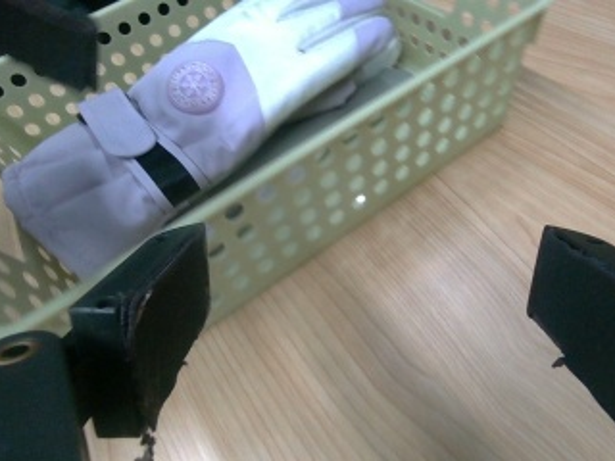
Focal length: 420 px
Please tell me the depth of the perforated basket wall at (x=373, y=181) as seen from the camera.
0.22 metres
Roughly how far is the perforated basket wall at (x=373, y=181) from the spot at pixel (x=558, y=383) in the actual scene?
0.12 metres
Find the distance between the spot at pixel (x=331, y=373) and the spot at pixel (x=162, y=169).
0.13 metres
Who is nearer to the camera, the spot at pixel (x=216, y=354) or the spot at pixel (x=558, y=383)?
The spot at pixel (x=558, y=383)
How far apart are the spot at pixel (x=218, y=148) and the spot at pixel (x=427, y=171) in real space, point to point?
0.12 metres
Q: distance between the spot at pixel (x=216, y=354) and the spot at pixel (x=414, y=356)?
0.10 metres
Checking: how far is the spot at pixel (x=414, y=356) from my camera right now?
0.19 metres
